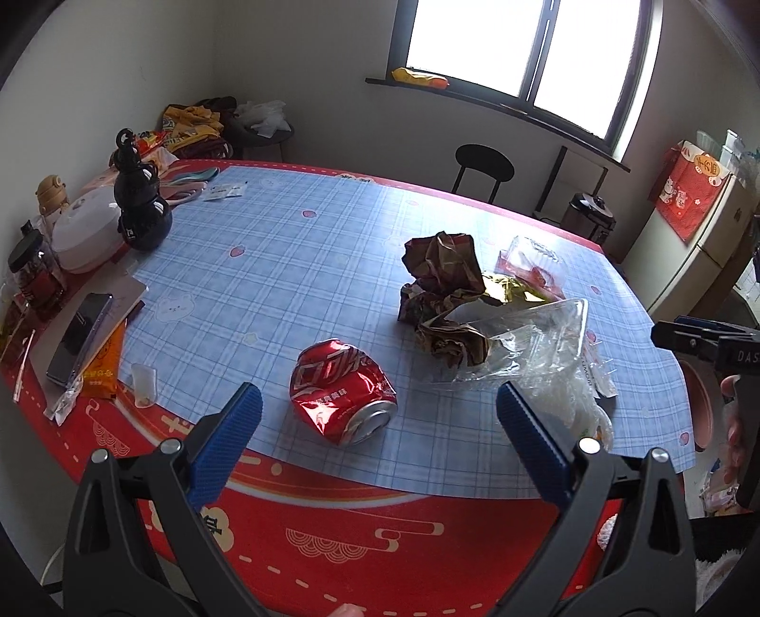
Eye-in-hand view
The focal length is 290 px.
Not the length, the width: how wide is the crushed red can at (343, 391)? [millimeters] 101 millimeters
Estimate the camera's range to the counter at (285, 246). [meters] 0.449 meters
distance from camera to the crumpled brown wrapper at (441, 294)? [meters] 0.333 meters
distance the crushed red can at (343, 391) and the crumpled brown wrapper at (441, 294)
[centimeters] 15.5 centimeters
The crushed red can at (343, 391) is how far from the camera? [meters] 0.276 meters
